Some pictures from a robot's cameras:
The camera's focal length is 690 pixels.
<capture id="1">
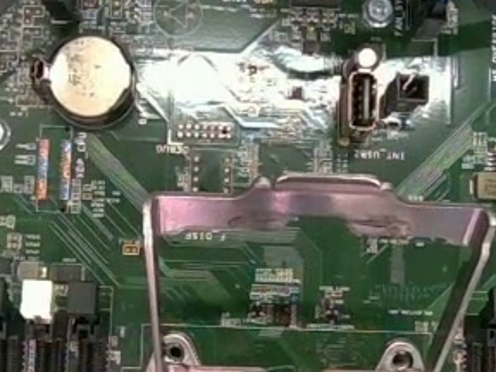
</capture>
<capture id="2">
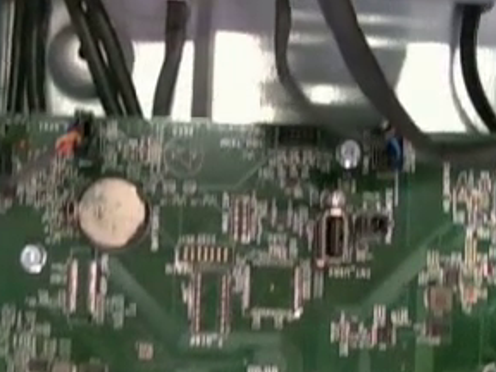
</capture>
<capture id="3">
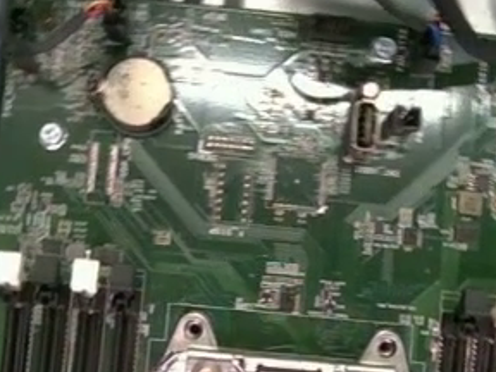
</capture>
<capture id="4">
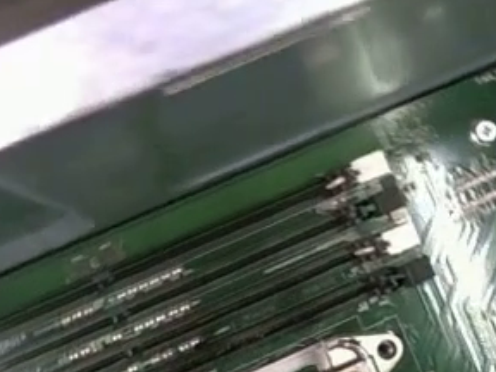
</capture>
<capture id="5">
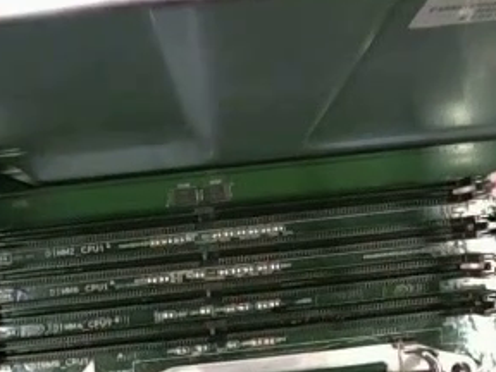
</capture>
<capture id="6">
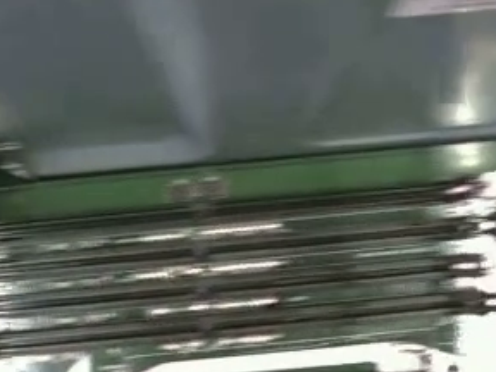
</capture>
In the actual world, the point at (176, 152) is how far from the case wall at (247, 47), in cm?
8.6

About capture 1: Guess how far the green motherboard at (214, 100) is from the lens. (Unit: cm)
17.4

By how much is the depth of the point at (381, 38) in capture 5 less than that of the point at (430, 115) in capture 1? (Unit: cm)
8.1

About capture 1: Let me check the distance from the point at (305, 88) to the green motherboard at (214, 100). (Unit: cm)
2.3

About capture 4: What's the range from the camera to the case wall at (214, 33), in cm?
4.8

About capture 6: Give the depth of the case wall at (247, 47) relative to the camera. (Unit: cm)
10.0

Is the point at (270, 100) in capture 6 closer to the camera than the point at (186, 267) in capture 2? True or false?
True.

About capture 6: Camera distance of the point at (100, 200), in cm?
18.7

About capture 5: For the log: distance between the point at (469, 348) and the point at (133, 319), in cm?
9.3

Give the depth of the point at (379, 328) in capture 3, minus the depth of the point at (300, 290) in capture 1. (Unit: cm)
2.9

